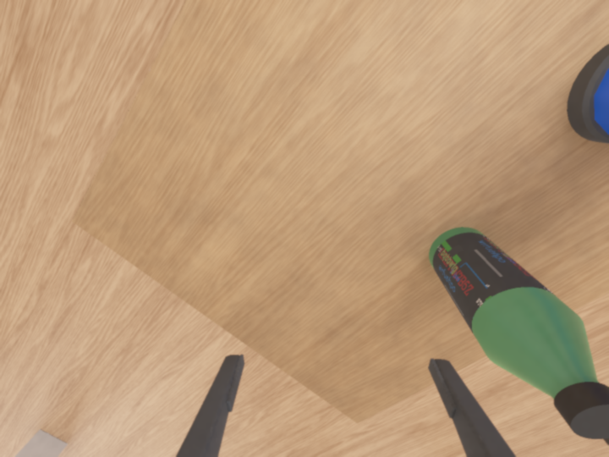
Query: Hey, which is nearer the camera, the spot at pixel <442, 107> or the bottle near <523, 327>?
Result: the bottle near <523, 327>
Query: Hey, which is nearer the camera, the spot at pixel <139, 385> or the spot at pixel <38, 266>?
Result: the spot at pixel <38, 266>
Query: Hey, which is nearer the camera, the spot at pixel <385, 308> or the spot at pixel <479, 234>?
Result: the spot at pixel <479, 234>
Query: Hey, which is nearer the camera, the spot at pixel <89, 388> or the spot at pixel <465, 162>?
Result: the spot at pixel <465, 162>
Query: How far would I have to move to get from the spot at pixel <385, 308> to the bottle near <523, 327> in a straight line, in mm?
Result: 189 mm
